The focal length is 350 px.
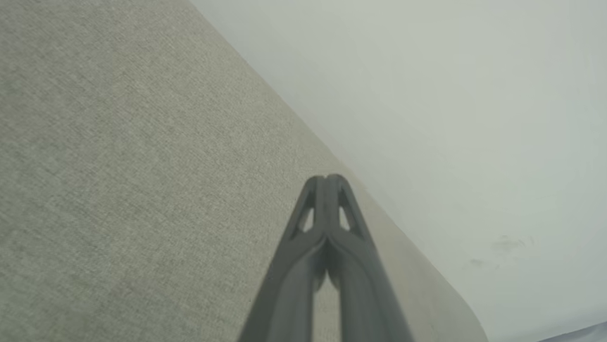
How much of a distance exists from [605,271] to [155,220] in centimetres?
108.3

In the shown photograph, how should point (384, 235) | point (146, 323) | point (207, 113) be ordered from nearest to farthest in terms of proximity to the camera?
point (146, 323) → point (207, 113) → point (384, 235)

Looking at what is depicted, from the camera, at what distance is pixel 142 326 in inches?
6.79

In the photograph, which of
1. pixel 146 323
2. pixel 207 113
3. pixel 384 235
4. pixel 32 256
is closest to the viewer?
pixel 32 256

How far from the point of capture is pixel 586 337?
973 millimetres

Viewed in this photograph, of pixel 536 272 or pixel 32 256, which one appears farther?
pixel 536 272

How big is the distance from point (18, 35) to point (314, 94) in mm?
481

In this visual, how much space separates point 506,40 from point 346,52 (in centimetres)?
26.7

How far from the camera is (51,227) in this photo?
0.164 meters

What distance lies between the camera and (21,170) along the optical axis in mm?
165

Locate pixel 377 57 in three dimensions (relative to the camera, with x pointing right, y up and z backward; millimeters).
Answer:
(127, 196, -581)

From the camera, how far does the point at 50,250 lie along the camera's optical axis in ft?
0.521

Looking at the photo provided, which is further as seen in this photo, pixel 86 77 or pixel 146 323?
pixel 86 77

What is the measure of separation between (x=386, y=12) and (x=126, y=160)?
47.5 centimetres

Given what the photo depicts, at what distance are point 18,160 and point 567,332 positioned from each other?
134.7cm

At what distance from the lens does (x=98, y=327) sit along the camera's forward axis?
160 millimetres

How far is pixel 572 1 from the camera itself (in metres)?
0.481

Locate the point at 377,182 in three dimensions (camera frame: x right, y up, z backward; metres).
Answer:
(0.159, -0.023, -0.733)

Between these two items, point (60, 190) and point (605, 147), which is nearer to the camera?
point (60, 190)

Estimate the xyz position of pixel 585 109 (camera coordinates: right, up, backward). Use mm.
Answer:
(519, 113, -576)

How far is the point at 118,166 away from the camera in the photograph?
0.202 m

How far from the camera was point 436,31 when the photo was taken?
1.775 ft

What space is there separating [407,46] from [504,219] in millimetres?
471
